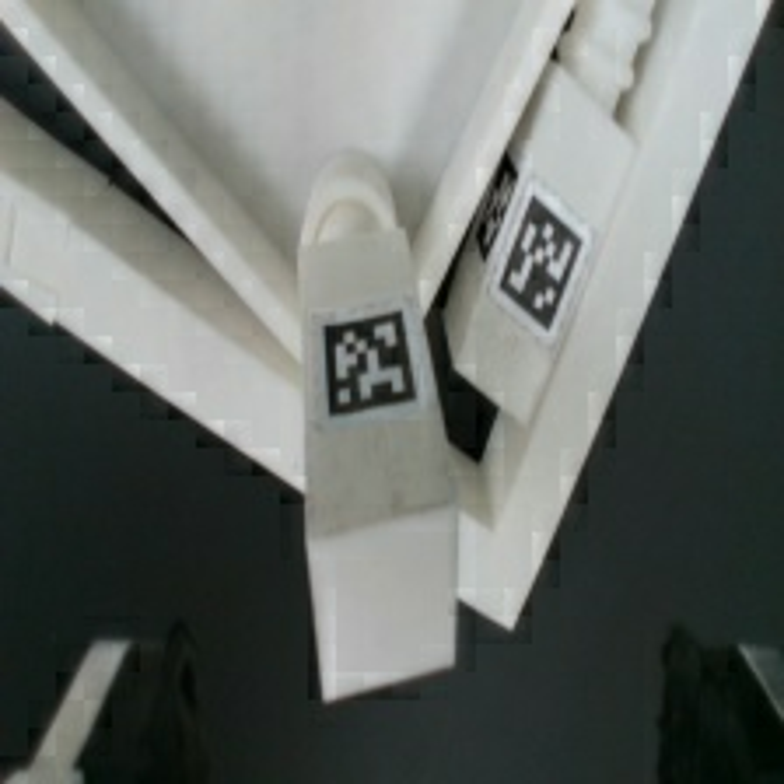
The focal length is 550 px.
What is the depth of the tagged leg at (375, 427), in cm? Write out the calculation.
Physical size ≈ 3.0 cm
Edges: (306, 429), (442, 426)
Apparent size = √((442 - 306)² + (429 - 426)²) = 136 px
Distance from the camera = focal length · physical size / apparent size = 550 · 3.0 / 136 = 12.1 cm
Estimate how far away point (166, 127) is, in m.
0.182
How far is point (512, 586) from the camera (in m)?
0.208
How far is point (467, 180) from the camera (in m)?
0.170
